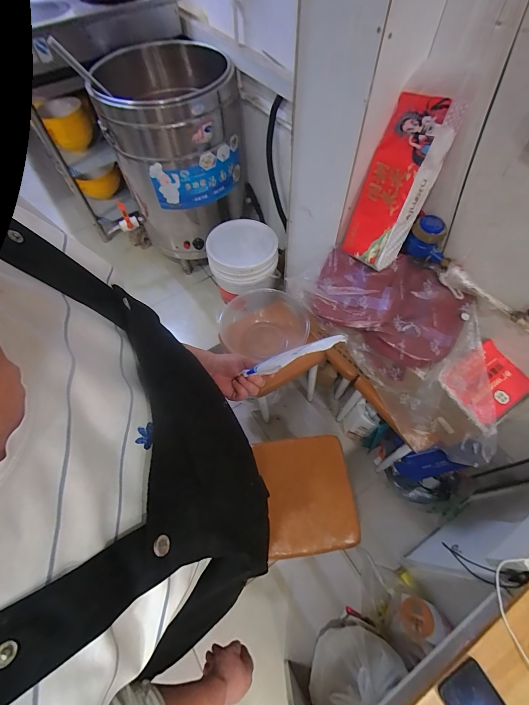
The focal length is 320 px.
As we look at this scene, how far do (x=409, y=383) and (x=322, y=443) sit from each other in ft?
1.007

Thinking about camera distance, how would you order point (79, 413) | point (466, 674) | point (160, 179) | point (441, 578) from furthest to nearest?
point (160, 179) → point (441, 578) → point (466, 674) → point (79, 413)

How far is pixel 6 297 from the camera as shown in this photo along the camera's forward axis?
19.8 centimetres

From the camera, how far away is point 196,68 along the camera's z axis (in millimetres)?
1241

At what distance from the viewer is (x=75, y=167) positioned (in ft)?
5.113

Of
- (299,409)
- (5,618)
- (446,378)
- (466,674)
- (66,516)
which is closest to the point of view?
(5,618)

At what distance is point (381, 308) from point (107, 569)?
833 millimetres

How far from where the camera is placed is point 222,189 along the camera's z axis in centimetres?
137.1

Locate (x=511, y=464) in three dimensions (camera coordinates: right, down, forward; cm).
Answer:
(85.8, 39.0, 111.1)

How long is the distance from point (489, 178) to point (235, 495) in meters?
0.885

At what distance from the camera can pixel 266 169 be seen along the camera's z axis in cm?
143.7

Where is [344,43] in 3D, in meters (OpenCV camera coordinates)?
(0.173, -0.666, 0.689)

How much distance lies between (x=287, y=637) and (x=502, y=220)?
1.413m

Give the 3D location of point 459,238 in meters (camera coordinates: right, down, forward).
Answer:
(0.521, -0.304, 0.855)

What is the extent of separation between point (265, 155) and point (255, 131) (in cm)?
9.6

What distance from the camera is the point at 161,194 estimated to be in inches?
51.37

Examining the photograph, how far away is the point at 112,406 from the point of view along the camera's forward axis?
0.231 m

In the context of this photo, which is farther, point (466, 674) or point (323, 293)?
point (323, 293)

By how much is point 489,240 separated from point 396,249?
0.701 ft

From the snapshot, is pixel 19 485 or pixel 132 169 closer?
pixel 19 485

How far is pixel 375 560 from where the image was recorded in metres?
1.181

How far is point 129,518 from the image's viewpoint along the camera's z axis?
22.2 cm

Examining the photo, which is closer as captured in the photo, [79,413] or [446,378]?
[79,413]
